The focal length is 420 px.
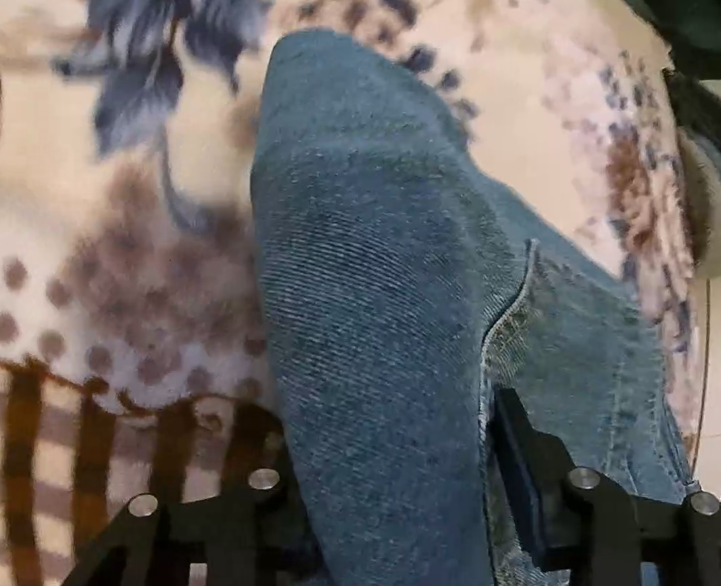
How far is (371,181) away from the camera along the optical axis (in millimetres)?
89

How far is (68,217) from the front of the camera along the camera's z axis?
0.387 feet

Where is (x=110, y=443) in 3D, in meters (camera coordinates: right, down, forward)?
(-0.091, 0.052, 0.120)

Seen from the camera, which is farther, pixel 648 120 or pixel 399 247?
pixel 648 120

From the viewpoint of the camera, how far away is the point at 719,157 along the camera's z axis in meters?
0.429

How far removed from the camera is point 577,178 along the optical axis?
0.927 feet

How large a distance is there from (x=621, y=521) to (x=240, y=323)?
0.441 feet

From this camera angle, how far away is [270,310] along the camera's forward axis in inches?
3.53

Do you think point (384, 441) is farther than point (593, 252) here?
No

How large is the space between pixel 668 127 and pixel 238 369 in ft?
2.136

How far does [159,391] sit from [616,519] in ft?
0.460

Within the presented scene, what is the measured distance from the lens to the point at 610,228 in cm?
30.4

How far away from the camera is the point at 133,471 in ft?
0.404

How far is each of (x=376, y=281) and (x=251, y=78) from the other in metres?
0.125

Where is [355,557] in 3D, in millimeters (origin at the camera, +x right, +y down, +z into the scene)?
(-3, 54, 72)

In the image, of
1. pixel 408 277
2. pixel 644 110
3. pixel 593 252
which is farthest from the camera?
pixel 644 110

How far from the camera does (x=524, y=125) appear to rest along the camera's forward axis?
252 mm

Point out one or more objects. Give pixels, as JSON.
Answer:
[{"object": "floral blanket", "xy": [79, 115]}]
